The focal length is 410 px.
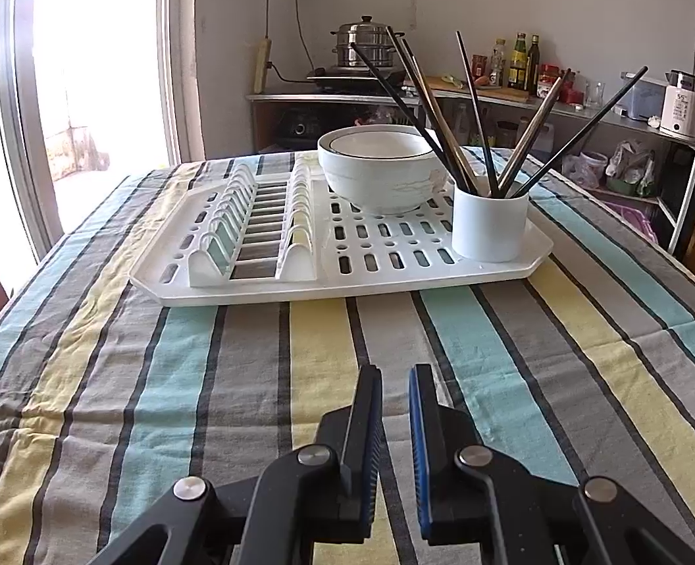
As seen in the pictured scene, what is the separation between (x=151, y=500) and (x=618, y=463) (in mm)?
258

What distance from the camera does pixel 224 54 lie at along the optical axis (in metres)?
1.305

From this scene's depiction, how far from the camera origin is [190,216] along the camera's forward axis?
1.472ft

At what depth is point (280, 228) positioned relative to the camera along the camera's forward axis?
1.373 ft

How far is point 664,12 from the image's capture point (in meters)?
1.003

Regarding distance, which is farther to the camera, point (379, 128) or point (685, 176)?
point (685, 176)

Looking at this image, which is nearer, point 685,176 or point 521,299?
point 521,299

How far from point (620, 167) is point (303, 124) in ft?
4.427

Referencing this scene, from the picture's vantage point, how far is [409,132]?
18.53 inches

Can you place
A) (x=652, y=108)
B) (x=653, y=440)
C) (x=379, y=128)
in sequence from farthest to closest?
(x=652, y=108) > (x=379, y=128) > (x=653, y=440)

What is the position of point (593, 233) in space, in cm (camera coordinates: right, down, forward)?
(28.8, -5.7, 41.0)

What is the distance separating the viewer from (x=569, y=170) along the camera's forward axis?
4.720 ft

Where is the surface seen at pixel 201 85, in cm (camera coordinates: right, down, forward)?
(-55.0, -70.0, 128.0)

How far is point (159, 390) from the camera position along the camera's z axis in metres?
0.241

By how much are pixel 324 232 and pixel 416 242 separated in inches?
3.68

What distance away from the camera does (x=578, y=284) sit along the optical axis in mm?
325

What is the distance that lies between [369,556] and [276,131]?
69.20 inches

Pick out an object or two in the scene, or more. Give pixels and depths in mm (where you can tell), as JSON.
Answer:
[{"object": "steamer pot", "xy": [365, 42]}, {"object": "white cup", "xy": [490, 228], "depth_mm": 323}, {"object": "kettle", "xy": [684, 108], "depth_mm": 889}, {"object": "white bowl", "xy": [382, 167], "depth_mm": 374}, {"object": "white drying rack", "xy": [273, 266], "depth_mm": 354}, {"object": "striped tablecloth", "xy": [207, 404], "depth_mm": 232}]
